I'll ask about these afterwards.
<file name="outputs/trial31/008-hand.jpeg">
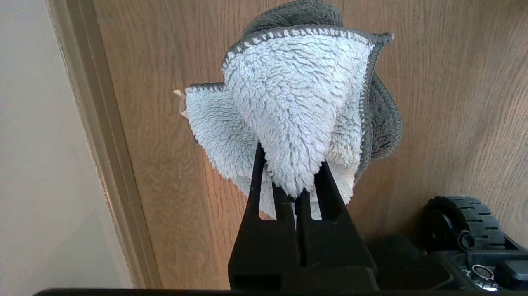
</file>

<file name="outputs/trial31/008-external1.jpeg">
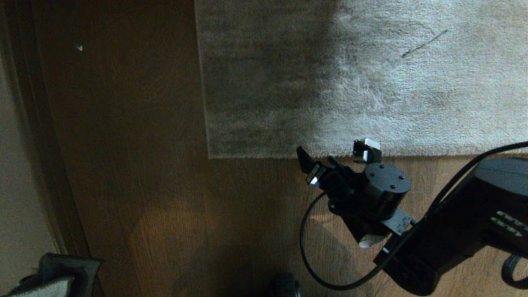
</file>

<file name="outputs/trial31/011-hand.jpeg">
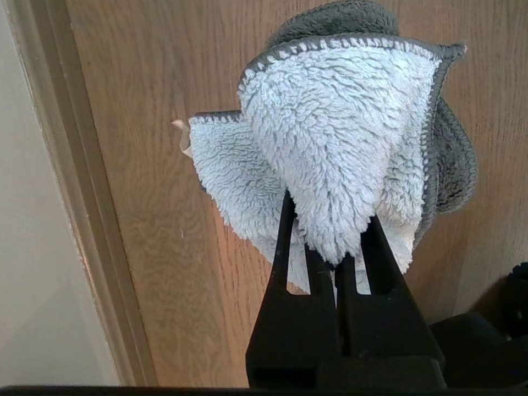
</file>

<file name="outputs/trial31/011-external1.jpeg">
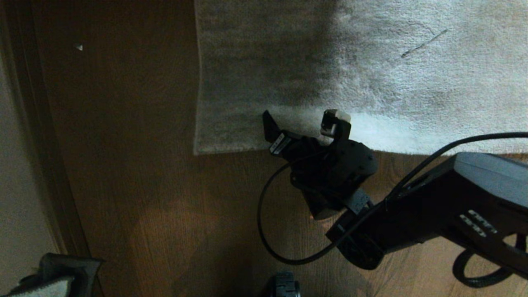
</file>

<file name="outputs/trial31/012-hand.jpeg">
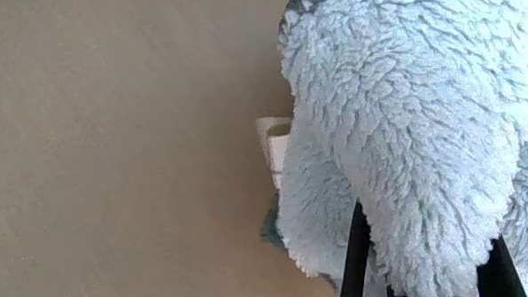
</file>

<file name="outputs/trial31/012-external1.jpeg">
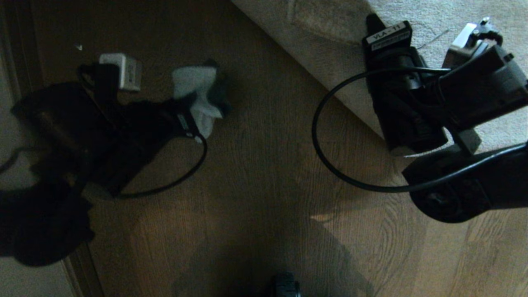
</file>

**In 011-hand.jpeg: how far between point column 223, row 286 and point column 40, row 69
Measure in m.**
I get 0.372 meters.

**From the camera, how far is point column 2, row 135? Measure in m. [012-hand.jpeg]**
0.263 meters from the camera.

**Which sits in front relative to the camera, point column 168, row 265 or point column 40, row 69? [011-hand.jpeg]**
Point column 40, row 69, by the look of it.

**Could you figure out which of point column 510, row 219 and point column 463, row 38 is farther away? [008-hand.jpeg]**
The farther one is point column 510, row 219.

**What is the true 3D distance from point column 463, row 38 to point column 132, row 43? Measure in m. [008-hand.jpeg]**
Roughly 0.515 meters.

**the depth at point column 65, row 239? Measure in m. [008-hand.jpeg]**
0.390 meters, roughly.

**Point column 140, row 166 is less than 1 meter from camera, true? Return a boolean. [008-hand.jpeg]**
true

